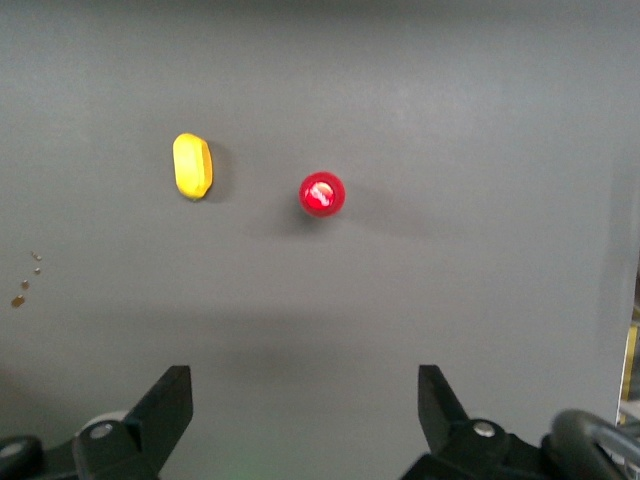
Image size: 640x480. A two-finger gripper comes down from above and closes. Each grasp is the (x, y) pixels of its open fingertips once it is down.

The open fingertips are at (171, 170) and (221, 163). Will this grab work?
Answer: Yes

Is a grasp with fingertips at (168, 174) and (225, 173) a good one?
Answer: Yes

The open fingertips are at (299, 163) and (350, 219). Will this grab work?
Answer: Yes

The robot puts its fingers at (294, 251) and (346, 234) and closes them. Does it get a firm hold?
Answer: No

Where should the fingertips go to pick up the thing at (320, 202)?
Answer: [[305, 165], [334, 226]]

